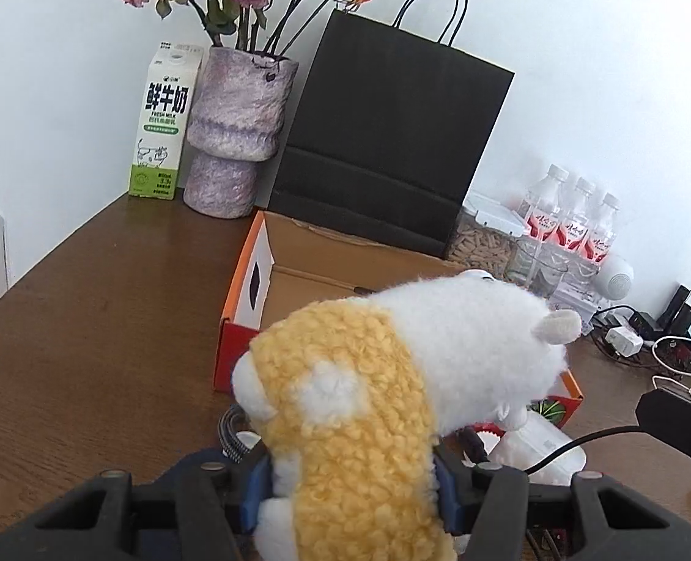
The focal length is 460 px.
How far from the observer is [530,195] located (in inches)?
26.96

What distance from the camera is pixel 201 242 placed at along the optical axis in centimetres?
56.5

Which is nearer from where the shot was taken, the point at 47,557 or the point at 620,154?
the point at 47,557

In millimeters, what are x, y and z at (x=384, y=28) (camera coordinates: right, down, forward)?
(49, -333, 533)

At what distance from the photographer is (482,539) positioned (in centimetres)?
6.6

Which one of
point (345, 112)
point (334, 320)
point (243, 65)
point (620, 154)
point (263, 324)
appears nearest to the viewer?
point (334, 320)

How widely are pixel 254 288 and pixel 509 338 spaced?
1.047 ft

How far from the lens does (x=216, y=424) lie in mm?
323

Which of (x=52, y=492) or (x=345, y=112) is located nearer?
(x=52, y=492)

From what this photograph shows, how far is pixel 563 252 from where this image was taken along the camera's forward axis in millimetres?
705

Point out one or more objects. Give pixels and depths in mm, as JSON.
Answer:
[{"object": "plush toy", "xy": [388, 365], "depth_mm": 125}]

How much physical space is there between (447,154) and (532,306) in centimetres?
48.5

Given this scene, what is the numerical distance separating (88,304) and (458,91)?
0.50 metres

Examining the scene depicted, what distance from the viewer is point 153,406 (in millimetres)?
318

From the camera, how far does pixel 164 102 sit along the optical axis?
0.58 metres

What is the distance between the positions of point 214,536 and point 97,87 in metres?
0.81

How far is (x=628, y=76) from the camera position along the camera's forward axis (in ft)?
2.01

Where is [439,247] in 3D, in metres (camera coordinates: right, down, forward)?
(0.135, -0.049, 0.649)
